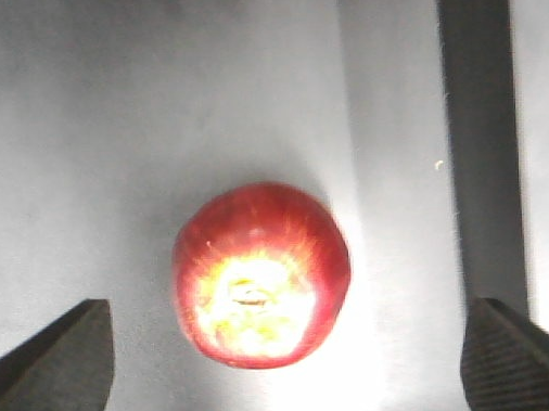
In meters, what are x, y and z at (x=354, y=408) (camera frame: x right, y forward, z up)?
(0.039, 0.262, -0.098)

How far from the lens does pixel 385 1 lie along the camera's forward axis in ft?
0.776

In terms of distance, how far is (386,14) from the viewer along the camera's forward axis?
0.237 meters

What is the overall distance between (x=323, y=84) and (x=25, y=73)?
0.131 metres

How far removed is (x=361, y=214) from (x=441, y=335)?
0.070 metres

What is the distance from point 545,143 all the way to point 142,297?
0.597 feet

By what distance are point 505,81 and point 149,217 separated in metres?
0.167

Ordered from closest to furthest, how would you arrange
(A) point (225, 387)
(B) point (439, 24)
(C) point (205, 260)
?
(C) point (205, 260) → (B) point (439, 24) → (A) point (225, 387)

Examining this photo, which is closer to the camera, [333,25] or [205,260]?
[205,260]

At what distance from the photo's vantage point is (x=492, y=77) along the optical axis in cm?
23.5

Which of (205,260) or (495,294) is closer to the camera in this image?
(205,260)

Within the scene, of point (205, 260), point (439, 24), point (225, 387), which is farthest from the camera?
point (225, 387)

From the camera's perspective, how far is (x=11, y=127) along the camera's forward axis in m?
0.246

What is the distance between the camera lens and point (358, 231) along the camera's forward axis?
0.822 feet

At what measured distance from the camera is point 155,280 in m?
0.254

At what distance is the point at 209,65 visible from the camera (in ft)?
0.792

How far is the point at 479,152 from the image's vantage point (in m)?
0.243

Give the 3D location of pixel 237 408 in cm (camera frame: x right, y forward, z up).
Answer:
(-1.8, 26.3, -9.8)

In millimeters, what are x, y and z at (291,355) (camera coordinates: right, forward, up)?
(6, 198, -55)

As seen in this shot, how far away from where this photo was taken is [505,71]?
0.228 m

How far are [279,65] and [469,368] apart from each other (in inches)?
6.55

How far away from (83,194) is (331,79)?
4.87 inches
